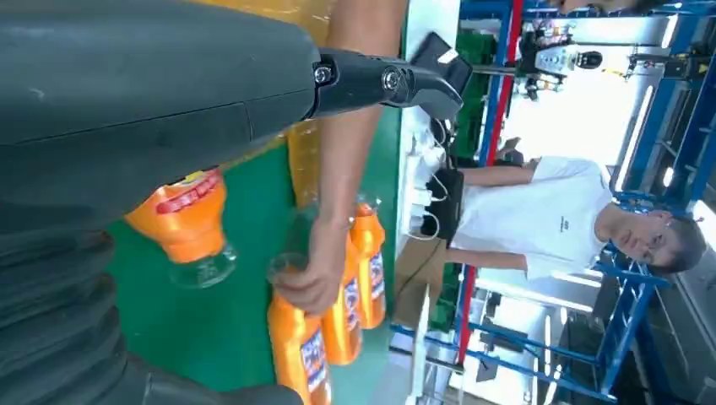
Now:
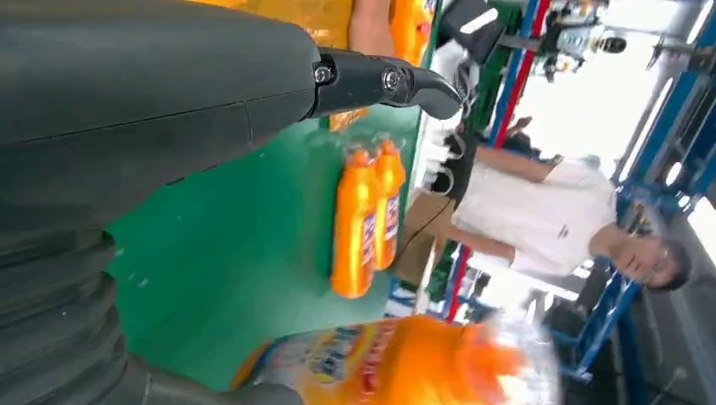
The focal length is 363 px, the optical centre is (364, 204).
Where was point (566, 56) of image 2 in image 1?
[545, 75]
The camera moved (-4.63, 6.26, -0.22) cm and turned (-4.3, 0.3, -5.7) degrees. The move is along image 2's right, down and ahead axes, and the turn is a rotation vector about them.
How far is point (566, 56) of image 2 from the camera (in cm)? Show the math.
Match in image 1: (545, 75)
Lens distortion: small
Corrected for the turn = (545, 75) rotated by (4.3, -0.3, 5.7) degrees = (561, 63)
Disparity in y = 63 - 56 = 7 px, too small to triangulate
Depth ~ 322.5 cm
